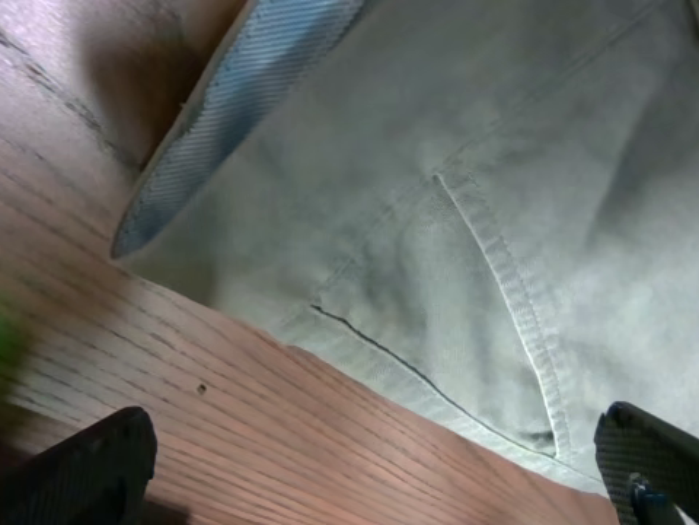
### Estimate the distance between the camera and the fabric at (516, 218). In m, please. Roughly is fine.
The fabric at (516, 218) appears at a camera distance of 0.13 meters.

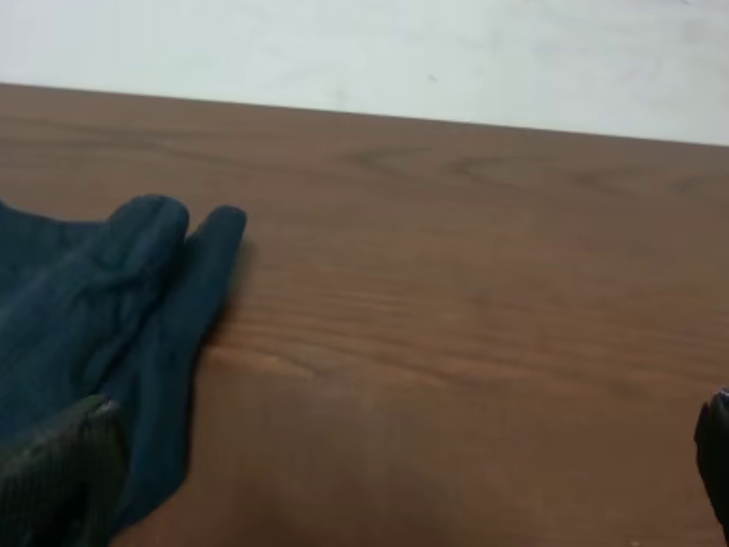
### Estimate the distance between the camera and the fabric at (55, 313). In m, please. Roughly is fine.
The fabric appears at a camera distance of 0.26 meters.

